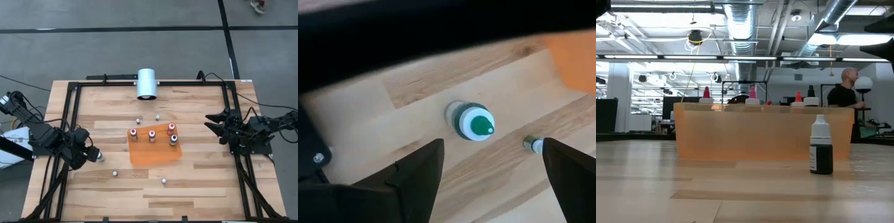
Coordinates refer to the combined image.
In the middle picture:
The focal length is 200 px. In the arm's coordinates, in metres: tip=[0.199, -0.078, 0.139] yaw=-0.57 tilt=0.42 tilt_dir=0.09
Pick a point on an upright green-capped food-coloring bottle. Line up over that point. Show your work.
Upright green-capped food-coloring bottle: pixel (475, 121)
Going straight down, the gripper lands at: (469, 133)
Gap right in the picture ~ 0.005 m
Gap up in the picture ~ 0.008 m
Picture right, in the arm's axes = (cos(yaw), sin(yaw)) = (cos(-0.57), sin(-0.57)) = (0.842, -0.540)
Picture up, in the arm's axes = (-sin(yaw), cos(yaw)) = (0.540, 0.842)
Move = gap right * picture right + gap up * picture up = 0.005 * (0.842, -0.540) + 0.008 * (0.540, 0.842) = (0.009, 0.004) m
Goal = tip + move = (0.199, -0.078) + (0.009, 0.004) = (0.208, -0.074) m
Length of the move = sqrt(0.009**2 + 0.004**2) = 0.010 m
Lined up already (within 0.02 m)? 0.010 < 0.02, so yes
